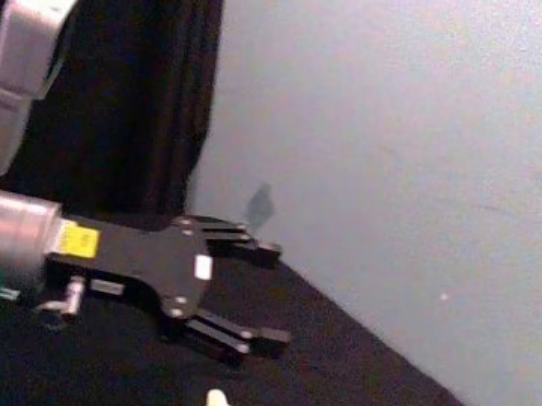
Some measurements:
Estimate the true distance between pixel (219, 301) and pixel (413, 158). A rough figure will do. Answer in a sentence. The vector from pixel (219, 301) to pixel (413, 158) has a length of 25 centimetres.
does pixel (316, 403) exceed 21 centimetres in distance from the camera yes
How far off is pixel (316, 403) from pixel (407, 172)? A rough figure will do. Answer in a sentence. Taking depth into account, pixel (407, 172) and pixel (316, 403) are 25 centimetres apart.
